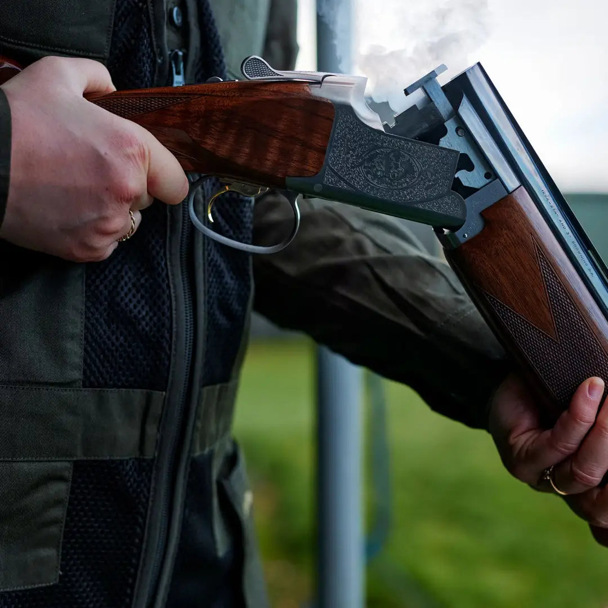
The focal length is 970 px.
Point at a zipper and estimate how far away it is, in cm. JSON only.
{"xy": [187, 356], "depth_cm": 62.0}
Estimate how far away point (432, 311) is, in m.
0.688
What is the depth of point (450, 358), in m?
0.686
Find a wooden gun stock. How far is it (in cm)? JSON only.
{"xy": [233, 127], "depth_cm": 58.7}
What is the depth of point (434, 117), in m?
0.594
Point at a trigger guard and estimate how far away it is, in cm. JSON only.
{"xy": [237, 243], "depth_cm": 63.0}
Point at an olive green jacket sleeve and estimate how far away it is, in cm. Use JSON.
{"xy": [378, 302], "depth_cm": 70.1}
